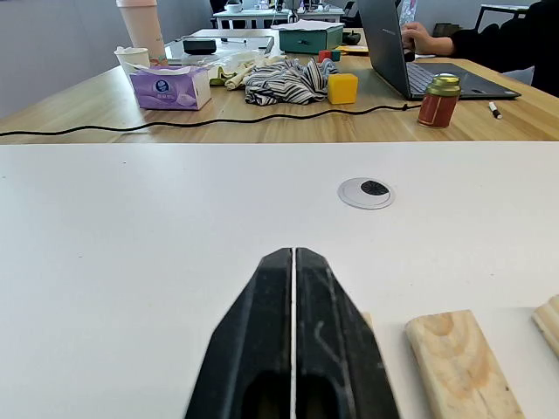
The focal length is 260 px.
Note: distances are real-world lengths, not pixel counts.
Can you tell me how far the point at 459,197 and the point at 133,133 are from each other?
500mm

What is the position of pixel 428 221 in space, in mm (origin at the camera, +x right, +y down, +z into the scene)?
(137, -8, 258)

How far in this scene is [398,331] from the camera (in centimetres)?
17.8

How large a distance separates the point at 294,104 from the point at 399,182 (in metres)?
0.351

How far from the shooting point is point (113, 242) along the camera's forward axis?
0.247 metres

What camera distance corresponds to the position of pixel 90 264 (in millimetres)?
229

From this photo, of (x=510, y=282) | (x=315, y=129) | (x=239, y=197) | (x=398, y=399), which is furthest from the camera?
(x=315, y=129)

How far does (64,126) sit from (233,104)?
0.318 meters

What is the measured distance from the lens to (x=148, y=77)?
1.682ft

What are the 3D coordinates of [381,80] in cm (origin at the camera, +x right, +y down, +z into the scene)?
(23.4, -37.3, 66.5)

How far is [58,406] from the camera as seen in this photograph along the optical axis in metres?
0.151

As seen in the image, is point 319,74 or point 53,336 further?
point 319,74

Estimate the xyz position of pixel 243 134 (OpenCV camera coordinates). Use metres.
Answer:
(-0.076, -0.162, 0.452)

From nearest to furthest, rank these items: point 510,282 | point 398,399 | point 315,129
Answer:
point 398,399 → point 510,282 → point 315,129

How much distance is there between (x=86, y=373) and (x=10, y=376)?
1.94 inches

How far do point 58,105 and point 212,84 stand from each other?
0.336 metres

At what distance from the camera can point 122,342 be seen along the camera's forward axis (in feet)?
0.583

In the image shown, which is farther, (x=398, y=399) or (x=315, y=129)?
(x=315, y=129)

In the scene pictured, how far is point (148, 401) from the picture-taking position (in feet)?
0.502

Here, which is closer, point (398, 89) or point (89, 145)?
point (89, 145)

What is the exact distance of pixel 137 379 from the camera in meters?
0.162

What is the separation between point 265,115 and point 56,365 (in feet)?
1.574

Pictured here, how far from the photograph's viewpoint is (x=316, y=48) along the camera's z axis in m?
0.941
